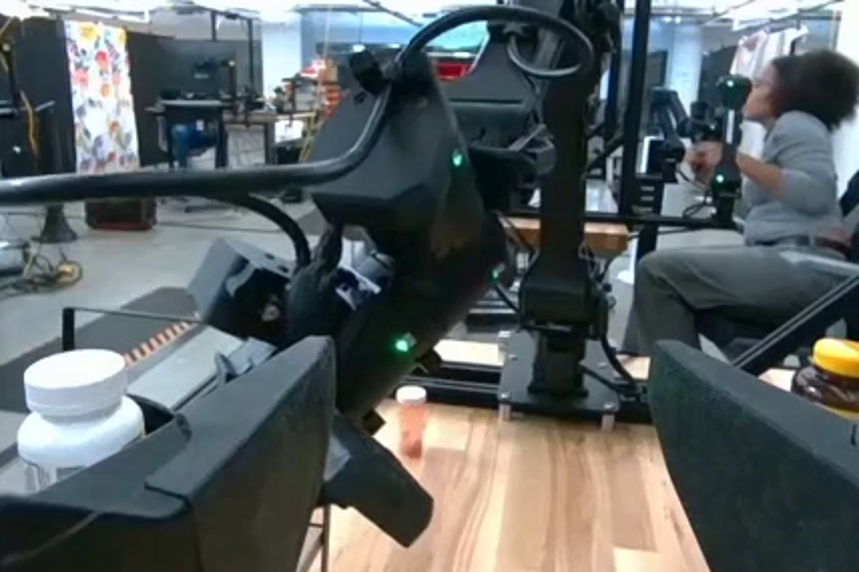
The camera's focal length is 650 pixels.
which way would the white bottle at pixel x=83, y=424 have to go, left or right, to be in the middle of the frame horizontally? Answer: right
robot gripper, avoid the white bottle at pixel x=83, y=424: which vertical image direction? Answer: up
Which vertical direction in the frame moves the gripper away from the white cap at pixel x=77, y=380? Answer: up
Are the gripper's fingertips right or left of the white cap at pixel x=77, y=380 from this viewpoint? Answer: right
In the direction the gripper is pointing, would moving 29 cm take the fingertips beyond the white cap at pixel x=77, y=380? Yes or no? Answer: yes
